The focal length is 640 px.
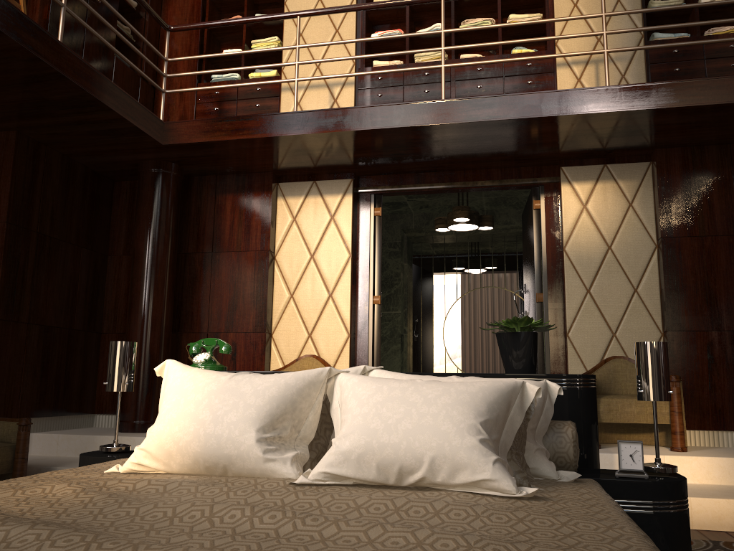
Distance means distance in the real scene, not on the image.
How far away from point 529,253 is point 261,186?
2.10 metres

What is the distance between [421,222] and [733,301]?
9.68ft

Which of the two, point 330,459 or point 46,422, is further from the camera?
point 46,422

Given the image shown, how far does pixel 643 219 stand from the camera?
4.27 meters

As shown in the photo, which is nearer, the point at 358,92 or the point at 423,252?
the point at 358,92

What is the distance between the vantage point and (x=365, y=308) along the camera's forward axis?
472 centimetres

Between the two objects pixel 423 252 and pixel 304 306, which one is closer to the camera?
pixel 304 306

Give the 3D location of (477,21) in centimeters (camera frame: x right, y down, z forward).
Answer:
(86, -197, 493)

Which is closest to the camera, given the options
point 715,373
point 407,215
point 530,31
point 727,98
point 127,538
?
point 127,538

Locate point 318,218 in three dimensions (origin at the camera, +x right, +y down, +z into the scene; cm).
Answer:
(-36, -43, 477)

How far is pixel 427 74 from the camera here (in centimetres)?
485

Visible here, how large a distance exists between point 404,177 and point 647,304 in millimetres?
1929

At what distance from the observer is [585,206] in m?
4.38

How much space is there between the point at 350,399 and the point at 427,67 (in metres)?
2.98

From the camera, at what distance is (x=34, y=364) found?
4.20 metres

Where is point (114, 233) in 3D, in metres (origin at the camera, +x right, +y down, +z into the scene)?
(-2.00, -0.33, 5.03)

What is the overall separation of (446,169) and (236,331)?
1.95m

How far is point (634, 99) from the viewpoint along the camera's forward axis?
12.1 feet

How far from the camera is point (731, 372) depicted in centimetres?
392

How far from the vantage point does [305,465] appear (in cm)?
163

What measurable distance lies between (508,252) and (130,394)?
3771mm

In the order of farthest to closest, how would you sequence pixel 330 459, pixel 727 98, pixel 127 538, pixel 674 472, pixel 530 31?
pixel 530 31
pixel 727 98
pixel 674 472
pixel 330 459
pixel 127 538

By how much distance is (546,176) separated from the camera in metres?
4.59
